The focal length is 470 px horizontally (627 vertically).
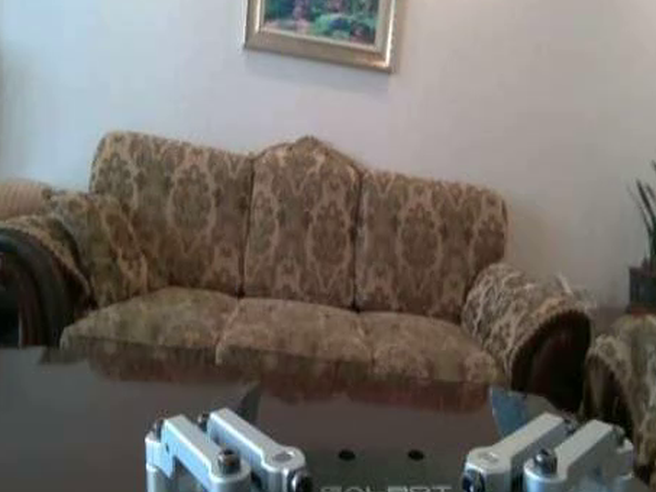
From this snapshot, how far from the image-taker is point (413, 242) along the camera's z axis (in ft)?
7.633

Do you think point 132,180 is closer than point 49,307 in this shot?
No

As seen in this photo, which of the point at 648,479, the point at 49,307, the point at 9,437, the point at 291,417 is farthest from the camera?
the point at 49,307

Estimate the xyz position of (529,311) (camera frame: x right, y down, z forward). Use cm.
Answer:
(78.7, 19.3, 181.6)

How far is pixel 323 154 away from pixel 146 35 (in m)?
1.062

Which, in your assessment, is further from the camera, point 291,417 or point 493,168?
point 493,168

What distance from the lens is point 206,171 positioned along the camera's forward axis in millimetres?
2316

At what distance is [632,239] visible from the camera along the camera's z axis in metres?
2.737

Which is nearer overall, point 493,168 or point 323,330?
point 323,330

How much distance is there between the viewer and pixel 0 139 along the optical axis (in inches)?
99.85

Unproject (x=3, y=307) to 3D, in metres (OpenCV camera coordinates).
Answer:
(-1.170, 0.166, 1.732)

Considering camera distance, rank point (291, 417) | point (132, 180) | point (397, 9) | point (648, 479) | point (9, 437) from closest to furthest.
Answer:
point (9, 437), point (291, 417), point (648, 479), point (132, 180), point (397, 9)

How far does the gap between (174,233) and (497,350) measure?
4.951ft

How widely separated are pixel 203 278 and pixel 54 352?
970 millimetres

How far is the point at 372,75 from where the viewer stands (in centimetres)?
260.5

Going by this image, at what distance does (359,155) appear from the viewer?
2.639 meters

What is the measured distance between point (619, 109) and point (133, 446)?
2.847 m

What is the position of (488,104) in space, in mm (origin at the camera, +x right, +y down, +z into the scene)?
(911, -603, 2639)

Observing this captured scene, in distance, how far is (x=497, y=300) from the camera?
204.0 cm

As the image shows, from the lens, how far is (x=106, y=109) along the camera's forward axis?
2.552 m

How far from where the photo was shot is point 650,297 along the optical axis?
2.493m

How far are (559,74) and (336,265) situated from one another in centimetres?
154.9

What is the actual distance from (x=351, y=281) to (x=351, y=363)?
0.650 m
